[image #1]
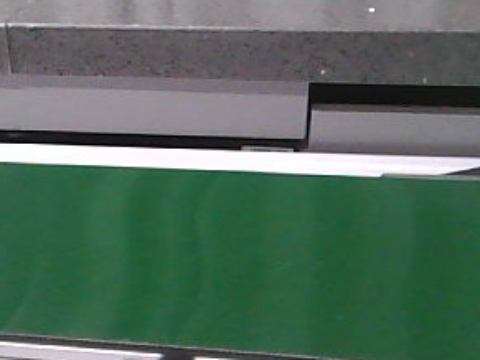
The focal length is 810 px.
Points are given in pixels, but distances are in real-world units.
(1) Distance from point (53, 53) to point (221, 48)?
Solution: 0.124 metres
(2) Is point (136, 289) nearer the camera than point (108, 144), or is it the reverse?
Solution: point (136, 289)
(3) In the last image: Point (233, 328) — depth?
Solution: 0.313 metres
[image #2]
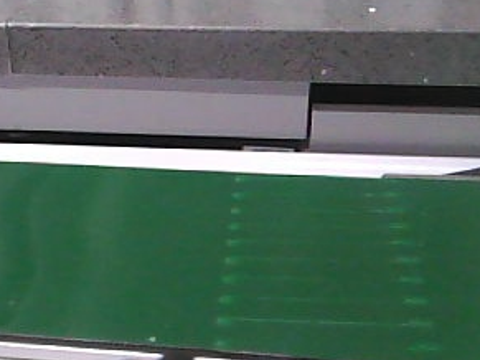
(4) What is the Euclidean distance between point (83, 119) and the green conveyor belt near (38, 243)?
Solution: 0.274 metres
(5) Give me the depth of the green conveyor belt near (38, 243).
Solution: 0.363 metres
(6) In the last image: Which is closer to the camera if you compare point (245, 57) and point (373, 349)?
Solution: point (373, 349)
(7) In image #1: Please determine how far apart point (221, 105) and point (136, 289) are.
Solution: 0.304 metres
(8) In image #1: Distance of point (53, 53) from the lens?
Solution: 0.591 metres
